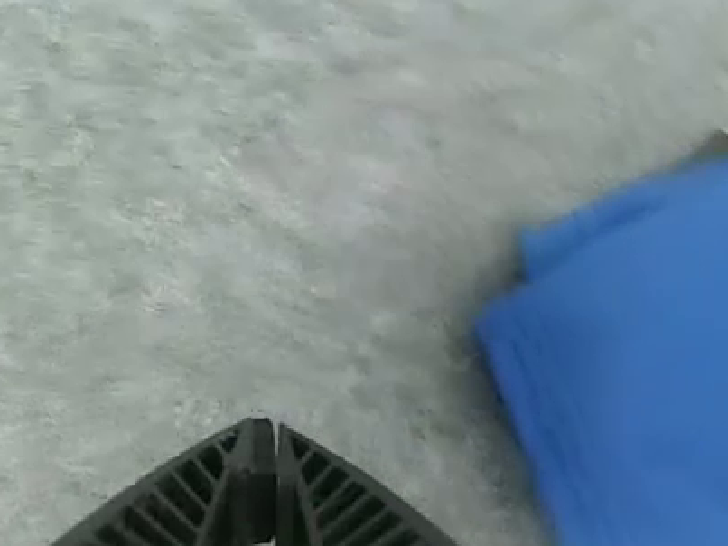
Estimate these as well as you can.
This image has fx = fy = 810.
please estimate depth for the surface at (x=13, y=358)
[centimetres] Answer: about 25.3 cm
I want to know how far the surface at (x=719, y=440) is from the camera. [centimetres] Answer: about 27.3 cm
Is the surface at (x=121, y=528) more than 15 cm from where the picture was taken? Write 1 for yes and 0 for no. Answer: 0
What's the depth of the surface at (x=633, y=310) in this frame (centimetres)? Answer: about 27.6 cm
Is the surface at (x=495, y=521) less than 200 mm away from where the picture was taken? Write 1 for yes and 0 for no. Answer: 0
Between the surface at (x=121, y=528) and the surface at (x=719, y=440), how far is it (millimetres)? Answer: about 228 mm
